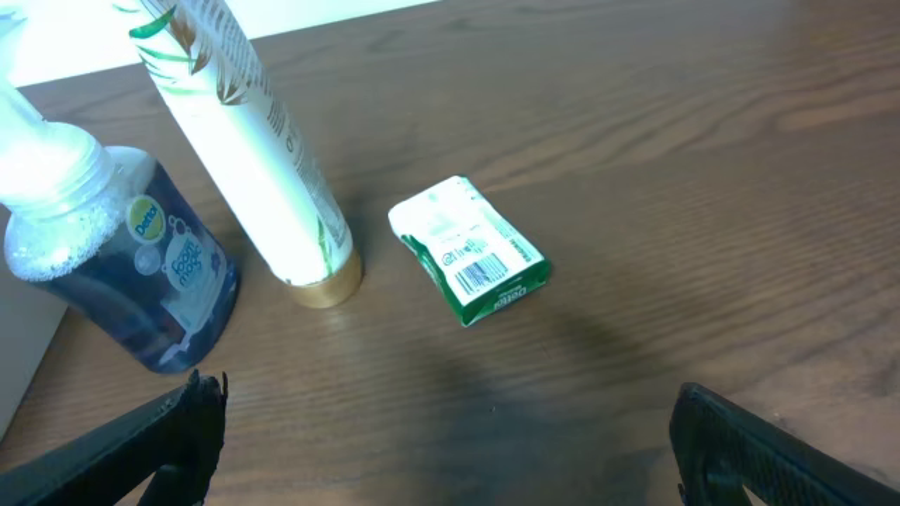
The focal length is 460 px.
Should a planner that only sees the right half of the picture be able to grasp the bottle at (110,245)?
Answer: no
Which side edge of the image does the bottle at (110,245) fail to be nearer to than the gold cap at (324,294), left or right?
Answer: right
